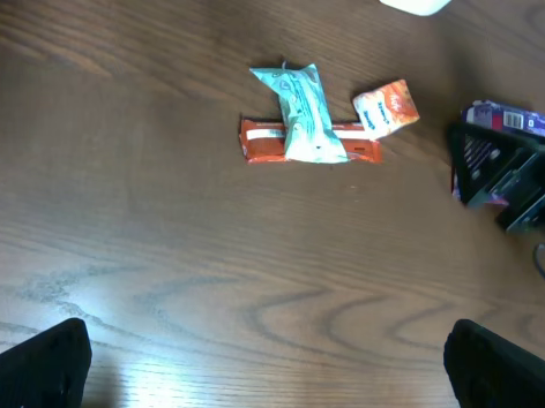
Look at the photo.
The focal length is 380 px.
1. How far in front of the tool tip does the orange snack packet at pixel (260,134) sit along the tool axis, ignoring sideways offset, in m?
0.324 meters ahead.
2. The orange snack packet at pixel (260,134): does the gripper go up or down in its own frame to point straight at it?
You'd move down.
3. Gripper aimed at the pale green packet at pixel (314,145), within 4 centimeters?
Nope
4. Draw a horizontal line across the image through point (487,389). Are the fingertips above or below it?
In the image, the fingertips are above point (487,389).
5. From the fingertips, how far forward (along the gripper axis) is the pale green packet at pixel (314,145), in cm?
Still 29.6 centimeters.
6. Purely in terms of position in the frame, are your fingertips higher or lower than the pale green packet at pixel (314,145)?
In the frame, the fingertips appear lower than the pale green packet at pixel (314,145).
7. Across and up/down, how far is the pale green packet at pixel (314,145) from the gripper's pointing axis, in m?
Move 0.050 meters right and 0.037 meters down.
